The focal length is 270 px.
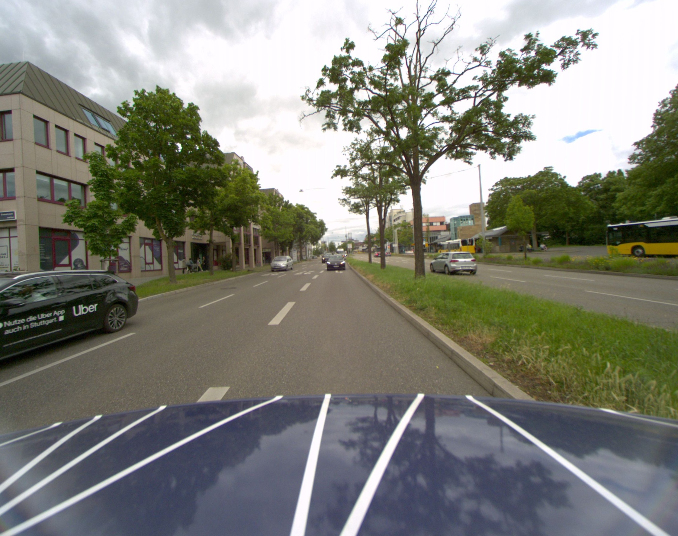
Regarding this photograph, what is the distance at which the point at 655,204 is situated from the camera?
24.6m

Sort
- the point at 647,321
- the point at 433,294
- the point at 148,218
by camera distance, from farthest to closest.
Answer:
the point at 148,218, the point at 433,294, the point at 647,321

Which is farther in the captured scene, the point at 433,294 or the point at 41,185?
the point at 41,185

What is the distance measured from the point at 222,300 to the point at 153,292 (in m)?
4.02

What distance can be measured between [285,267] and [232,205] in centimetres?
894

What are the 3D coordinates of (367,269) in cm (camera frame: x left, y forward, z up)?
(-207, 2093, -10)

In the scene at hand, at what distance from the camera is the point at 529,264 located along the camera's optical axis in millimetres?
22466

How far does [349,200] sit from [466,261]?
10.0 metres

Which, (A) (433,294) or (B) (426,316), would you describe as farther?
(A) (433,294)

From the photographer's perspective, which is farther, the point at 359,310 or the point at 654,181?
the point at 654,181

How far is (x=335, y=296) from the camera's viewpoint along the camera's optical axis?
1103 cm

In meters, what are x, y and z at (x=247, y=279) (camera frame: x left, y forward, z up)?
(7.17, 21.09, -0.84)

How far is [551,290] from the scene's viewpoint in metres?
10.8

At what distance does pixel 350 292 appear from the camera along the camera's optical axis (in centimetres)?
1207

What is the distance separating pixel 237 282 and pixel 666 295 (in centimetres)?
1964

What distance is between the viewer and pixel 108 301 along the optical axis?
5731mm

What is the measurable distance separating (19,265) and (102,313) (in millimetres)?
16534

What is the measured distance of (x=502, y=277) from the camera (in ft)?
52.6

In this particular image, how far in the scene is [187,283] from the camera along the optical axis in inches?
658

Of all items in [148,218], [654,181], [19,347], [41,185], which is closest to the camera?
[19,347]

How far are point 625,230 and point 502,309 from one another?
27720 mm

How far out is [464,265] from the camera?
15.7 m

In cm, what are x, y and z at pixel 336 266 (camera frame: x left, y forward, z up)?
(34, 2592, 21)
